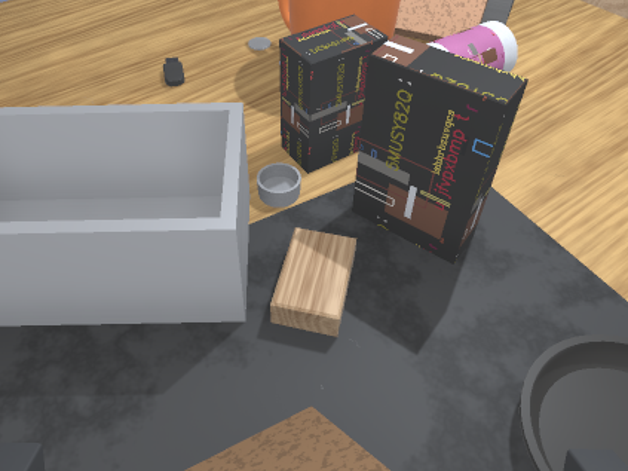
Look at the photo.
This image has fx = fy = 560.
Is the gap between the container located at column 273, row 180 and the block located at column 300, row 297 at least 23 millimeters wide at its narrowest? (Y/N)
Y
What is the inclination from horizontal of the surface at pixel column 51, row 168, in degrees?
90 deg
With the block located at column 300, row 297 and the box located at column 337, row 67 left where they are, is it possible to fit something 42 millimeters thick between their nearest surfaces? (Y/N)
Y
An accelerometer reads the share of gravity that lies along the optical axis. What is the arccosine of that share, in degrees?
41 deg
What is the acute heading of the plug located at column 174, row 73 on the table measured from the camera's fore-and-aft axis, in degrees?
17 deg
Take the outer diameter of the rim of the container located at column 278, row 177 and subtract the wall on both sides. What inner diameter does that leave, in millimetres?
27 millimeters
